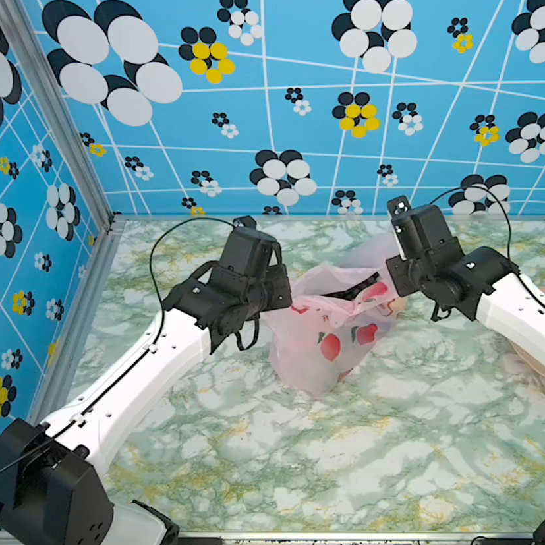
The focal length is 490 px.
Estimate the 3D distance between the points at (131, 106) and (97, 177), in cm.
23.4
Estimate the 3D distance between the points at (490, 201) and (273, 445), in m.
0.805
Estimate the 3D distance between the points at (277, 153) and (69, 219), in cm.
50.1
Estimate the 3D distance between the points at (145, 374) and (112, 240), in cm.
80.7
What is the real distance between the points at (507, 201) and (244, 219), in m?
0.784
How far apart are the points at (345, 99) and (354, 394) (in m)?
0.603
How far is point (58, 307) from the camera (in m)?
1.059
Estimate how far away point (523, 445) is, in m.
0.870
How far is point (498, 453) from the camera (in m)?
0.864
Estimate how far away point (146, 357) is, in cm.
49.9
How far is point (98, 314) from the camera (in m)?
1.053
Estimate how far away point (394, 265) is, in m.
0.755
